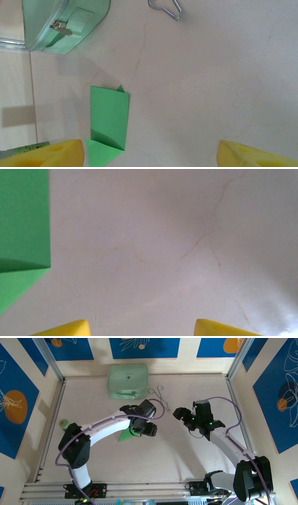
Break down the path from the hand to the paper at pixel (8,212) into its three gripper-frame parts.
left: 104 millimetres, up: 37 millimetres, forward: 83 millimetres
